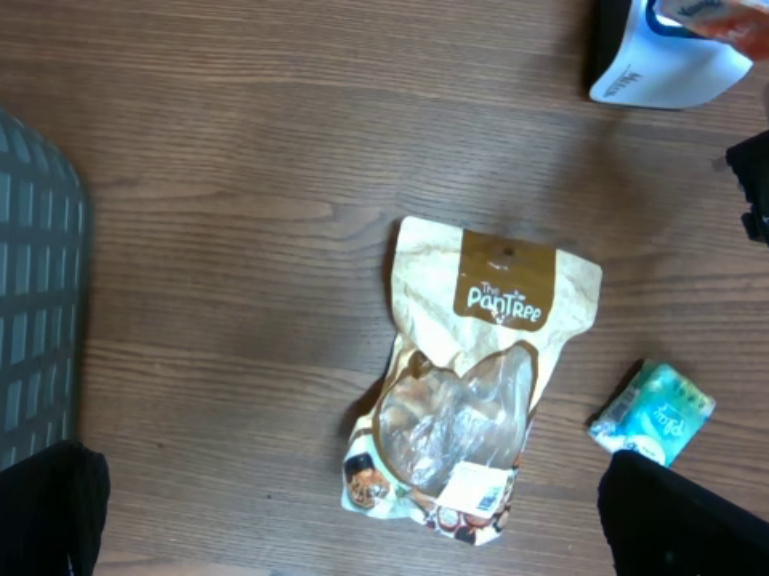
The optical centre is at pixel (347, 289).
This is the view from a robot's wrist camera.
so where's the packet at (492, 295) relative to the camera? x, y, z please, in metres, axes x forward, y right, z up.
(0.353, 0.098, -0.004)
Along the camera axes (x forward, y right, z up), how far is the barcode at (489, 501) from the camera in each direction? Give signed values in metres.
(0.373, 0.102, -0.153)
